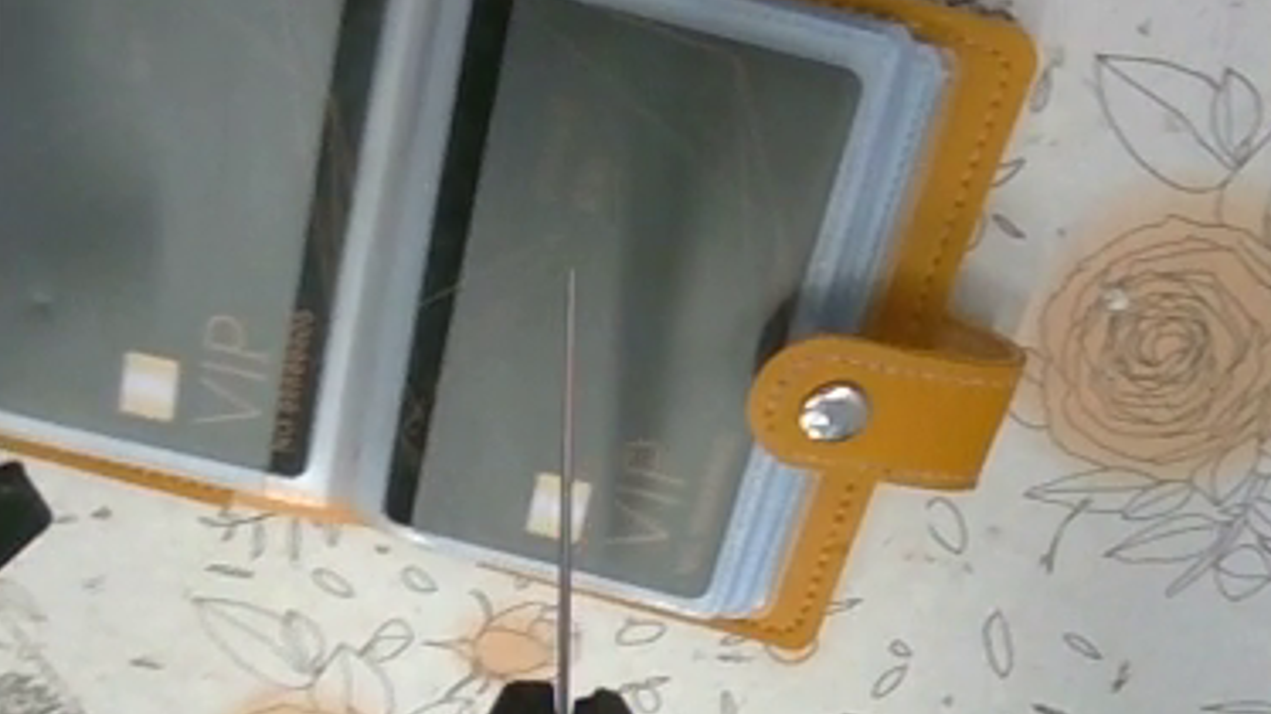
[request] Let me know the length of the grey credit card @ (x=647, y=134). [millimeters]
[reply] Approximately 83 millimeters
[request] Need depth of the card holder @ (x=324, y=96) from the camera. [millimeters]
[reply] Approximately 206 millimeters
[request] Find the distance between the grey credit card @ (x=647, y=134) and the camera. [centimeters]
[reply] Approximately 20.2 centimeters
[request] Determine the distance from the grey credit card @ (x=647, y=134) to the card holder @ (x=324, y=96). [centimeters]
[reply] Approximately 4.6 centimeters
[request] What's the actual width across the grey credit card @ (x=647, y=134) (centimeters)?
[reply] Approximately 5.2 centimeters
